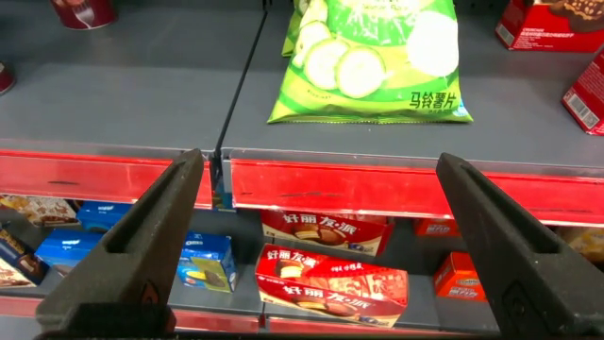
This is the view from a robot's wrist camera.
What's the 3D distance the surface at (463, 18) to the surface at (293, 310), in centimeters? approximately 54.5 cm
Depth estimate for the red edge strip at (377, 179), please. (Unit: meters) approximately 0.244 m
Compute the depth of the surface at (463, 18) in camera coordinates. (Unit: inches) approximately 16.6 in
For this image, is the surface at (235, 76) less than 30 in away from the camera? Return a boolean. true
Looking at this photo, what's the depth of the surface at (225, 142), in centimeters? approximately 26.0 cm
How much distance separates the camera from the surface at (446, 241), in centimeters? approximately 65.6 cm
